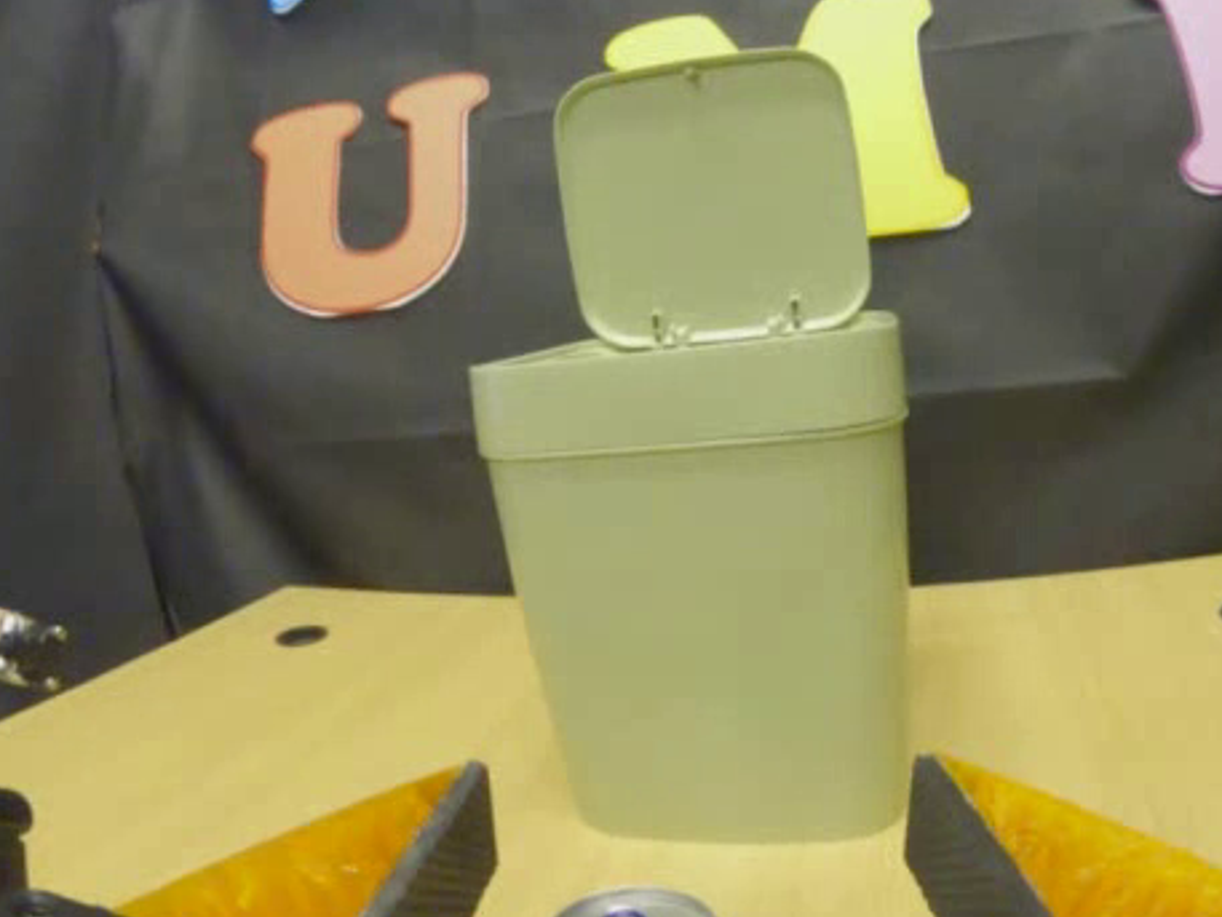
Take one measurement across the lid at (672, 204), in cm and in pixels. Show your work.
True span ≈ 19.1 cm
Edges: (562, 218), (857, 181)
Span in the image = √((857 - 562)² + (218 - 181)²) = 297 px
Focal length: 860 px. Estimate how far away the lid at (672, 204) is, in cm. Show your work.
Distance = focal length × true span / span in the image = 860 × 19.1 / 297 = 55.3 cm
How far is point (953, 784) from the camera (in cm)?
13.1
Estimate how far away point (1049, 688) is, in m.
0.527
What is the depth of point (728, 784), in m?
0.401
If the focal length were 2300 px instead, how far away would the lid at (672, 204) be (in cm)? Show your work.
Distance = focal length × true span / span in the image = 2300 × 19.1 / 297 = 147.9 cm
